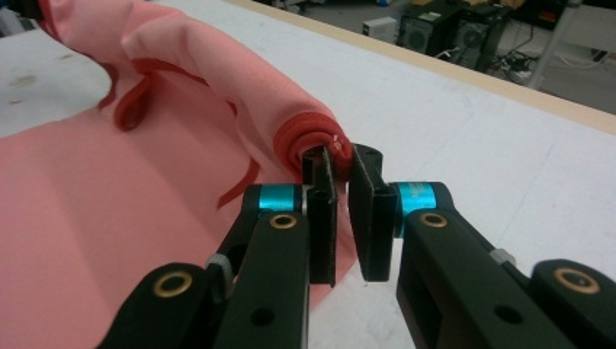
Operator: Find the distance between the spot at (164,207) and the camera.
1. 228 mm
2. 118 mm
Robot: 1
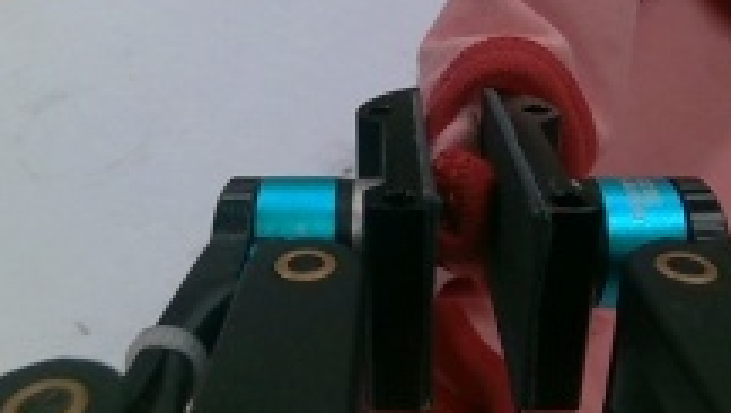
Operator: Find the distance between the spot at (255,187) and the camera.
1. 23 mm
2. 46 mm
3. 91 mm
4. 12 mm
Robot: 3
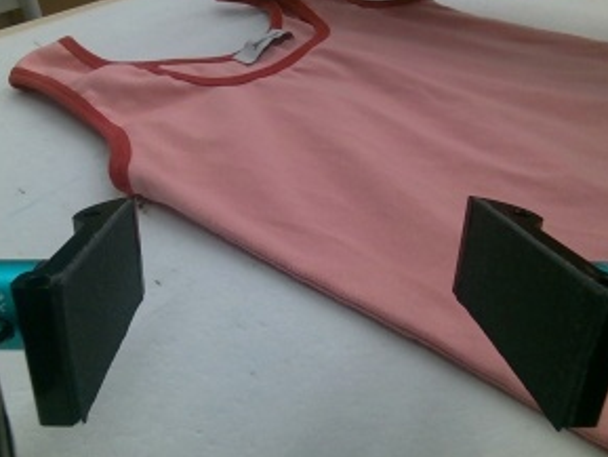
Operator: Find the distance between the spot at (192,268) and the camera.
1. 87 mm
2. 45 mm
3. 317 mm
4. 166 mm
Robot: 4
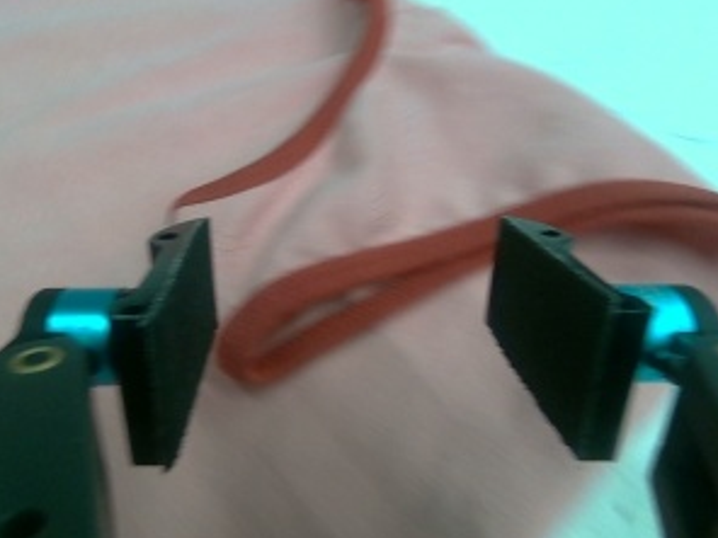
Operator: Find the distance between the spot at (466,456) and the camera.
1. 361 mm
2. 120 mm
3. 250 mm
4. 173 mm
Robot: 2
